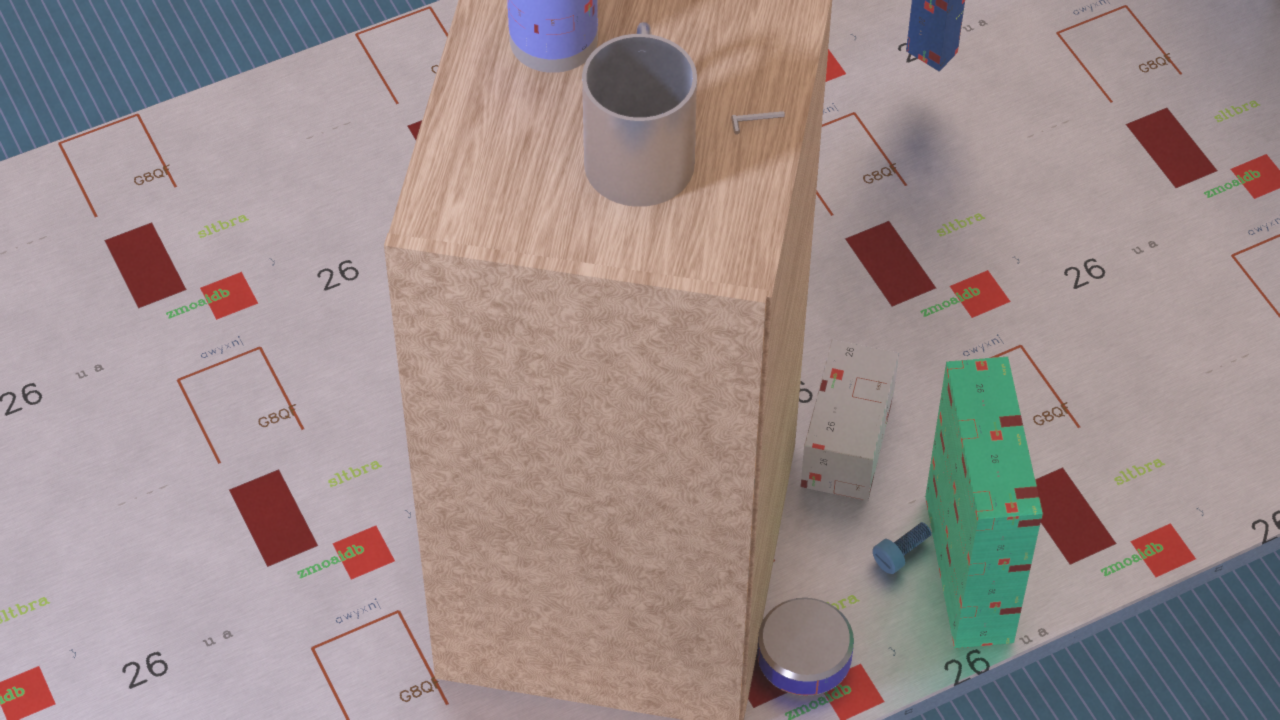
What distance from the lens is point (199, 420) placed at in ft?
8.826

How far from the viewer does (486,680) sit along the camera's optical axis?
2.515 metres

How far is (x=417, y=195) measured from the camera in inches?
80.32

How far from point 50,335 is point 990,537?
952 millimetres

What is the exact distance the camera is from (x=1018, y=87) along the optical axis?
115.42 inches

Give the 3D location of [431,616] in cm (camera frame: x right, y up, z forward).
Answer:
(-17.9, -22.1, 243.9)

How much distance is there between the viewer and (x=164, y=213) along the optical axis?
2834 millimetres

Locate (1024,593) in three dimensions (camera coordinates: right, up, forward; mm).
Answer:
(336, -204, 2480)

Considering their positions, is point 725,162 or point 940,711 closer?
point 725,162

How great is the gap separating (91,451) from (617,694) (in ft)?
1.860

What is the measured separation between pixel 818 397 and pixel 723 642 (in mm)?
327

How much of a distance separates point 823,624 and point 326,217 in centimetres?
68.2

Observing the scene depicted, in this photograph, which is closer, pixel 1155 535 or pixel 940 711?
pixel 1155 535

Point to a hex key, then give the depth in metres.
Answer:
(753,117), 2.078 metres

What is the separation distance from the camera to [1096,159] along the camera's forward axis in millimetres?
2876

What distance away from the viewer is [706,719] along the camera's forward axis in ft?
8.196

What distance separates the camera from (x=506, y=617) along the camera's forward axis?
2.416 meters

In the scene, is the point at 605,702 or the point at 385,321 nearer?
the point at 605,702
